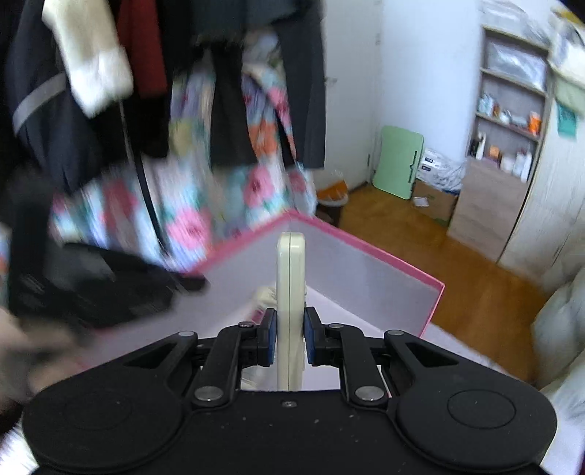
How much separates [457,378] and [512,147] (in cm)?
197.2

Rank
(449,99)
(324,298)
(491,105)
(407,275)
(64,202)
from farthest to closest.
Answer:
(449,99)
(491,105)
(64,202)
(324,298)
(407,275)

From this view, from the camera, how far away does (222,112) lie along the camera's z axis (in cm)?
78.9

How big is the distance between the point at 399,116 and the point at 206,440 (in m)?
2.36

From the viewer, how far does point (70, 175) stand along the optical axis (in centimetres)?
34.5

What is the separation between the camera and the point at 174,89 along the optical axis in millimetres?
631

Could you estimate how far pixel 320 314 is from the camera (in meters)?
0.33

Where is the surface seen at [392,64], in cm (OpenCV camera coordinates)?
(81.4, -150.1, 166.9)

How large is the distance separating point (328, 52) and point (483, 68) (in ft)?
3.21

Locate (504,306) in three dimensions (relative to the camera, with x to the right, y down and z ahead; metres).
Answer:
(1.236, 0.310, 1.187)

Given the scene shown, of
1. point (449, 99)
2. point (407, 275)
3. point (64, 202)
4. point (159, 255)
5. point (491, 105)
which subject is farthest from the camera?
point (449, 99)

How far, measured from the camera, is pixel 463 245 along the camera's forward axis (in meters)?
1.64

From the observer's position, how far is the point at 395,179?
2.15m

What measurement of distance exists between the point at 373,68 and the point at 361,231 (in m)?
1.29

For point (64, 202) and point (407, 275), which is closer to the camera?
point (407, 275)

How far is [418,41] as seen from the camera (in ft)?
4.58

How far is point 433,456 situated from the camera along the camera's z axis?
1.35 inches

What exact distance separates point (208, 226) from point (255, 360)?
2.649ft

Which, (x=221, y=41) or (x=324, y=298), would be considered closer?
(x=324, y=298)

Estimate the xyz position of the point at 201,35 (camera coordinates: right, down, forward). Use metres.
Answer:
(-0.242, -0.591, 0.534)

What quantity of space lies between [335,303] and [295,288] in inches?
9.10

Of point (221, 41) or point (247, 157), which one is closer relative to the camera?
point (221, 41)

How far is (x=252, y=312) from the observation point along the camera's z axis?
323 millimetres
